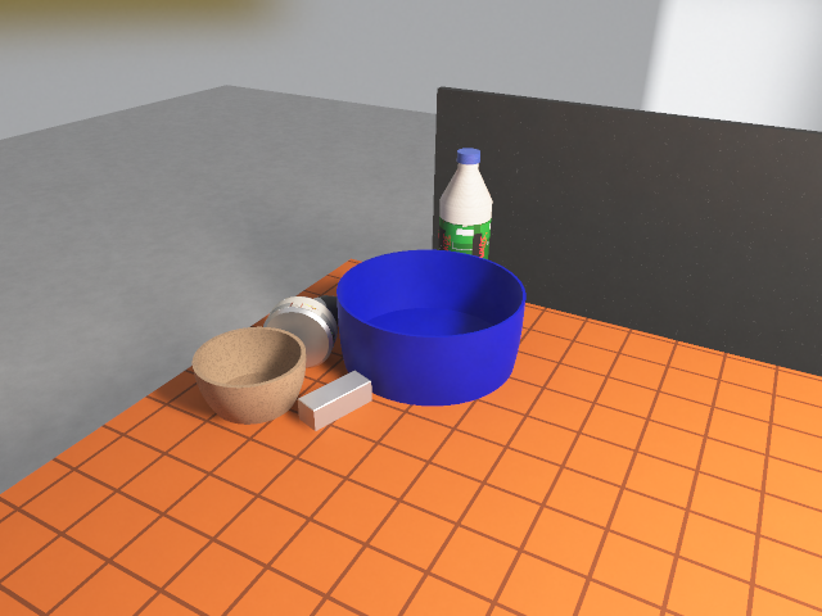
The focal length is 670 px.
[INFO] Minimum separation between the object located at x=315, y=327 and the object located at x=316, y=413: 5 cm
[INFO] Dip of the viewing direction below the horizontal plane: 29 degrees
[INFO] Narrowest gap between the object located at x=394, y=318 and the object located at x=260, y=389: 5 cm
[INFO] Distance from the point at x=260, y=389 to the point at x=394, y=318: 27 cm
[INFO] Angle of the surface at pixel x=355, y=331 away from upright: 1 degree
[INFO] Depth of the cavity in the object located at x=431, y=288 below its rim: 8 cm
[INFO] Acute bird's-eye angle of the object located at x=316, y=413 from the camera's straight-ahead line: 46 degrees
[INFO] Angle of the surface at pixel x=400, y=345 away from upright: 0 degrees
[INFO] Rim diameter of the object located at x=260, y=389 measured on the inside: 11 cm
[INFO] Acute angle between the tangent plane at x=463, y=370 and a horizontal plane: 88 degrees
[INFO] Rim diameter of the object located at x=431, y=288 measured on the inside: 22 cm
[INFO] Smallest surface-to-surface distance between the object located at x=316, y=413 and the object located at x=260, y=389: 1 cm
